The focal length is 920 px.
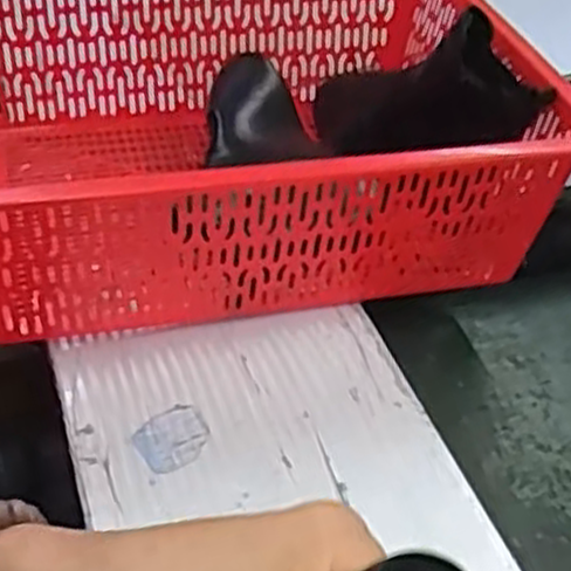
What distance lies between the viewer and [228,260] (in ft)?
2.05

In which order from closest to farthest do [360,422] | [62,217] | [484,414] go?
[62,217] → [360,422] → [484,414]

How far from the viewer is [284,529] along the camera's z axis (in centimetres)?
26.2

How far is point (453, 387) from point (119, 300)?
258 mm

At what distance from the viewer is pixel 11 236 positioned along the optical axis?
0.56 m

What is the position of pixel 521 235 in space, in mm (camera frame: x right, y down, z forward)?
(176, -37, 687)

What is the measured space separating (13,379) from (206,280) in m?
0.56

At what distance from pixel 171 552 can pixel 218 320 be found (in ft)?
1.38

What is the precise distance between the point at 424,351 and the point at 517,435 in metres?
0.10

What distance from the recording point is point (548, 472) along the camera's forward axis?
0.64 metres

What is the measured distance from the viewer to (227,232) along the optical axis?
60.1 centimetres

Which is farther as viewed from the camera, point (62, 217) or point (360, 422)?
point (360, 422)

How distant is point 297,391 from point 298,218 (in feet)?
0.40

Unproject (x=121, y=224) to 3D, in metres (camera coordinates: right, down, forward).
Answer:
(-0.102, -0.038, 0.569)

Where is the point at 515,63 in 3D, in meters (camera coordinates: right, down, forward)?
(0.182, -0.176, 0.735)

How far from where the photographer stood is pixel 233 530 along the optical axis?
263mm

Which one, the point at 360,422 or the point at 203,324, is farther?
the point at 203,324

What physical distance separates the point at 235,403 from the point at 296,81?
1.346ft

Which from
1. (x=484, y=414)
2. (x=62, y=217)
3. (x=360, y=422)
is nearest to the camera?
(x=62, y=217)

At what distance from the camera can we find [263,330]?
68.5cm

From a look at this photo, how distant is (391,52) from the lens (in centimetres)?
92.0

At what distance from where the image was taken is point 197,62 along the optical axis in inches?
34.70

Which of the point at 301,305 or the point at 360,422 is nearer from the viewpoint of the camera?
the point at 360,422
